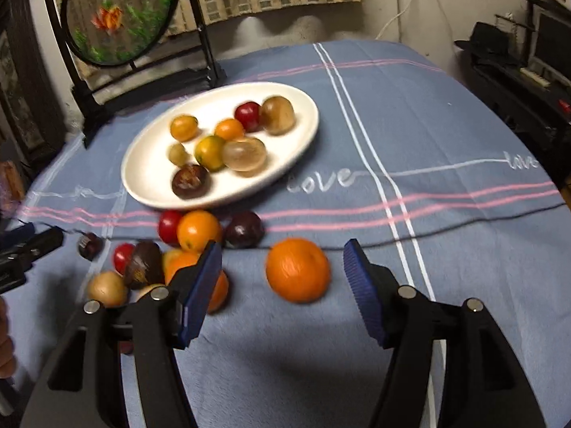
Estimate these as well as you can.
The orange has a width of 4cm.
Between the bench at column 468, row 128 and the orange, the one lying at greater depth is the bench.
